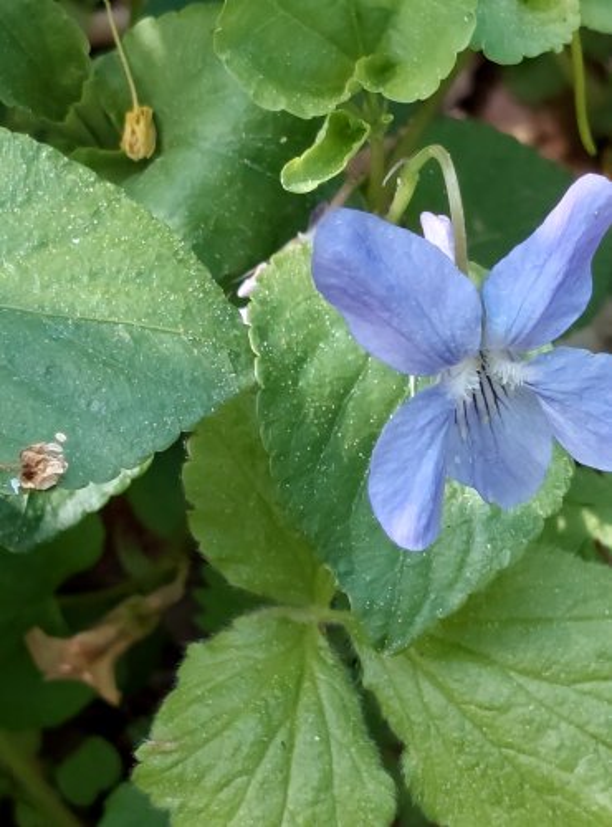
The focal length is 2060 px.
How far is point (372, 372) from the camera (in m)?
0.162
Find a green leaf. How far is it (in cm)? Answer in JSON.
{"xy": [338, 454], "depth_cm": 16.0}
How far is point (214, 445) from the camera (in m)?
0.178
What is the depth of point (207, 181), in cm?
18.0
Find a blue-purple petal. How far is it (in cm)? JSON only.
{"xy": [396, 293], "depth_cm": 14.2}
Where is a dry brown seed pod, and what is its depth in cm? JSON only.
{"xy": [42, 465], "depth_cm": 15.4}
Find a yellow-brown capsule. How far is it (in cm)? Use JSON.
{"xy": [139, 133], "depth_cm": 18.2}
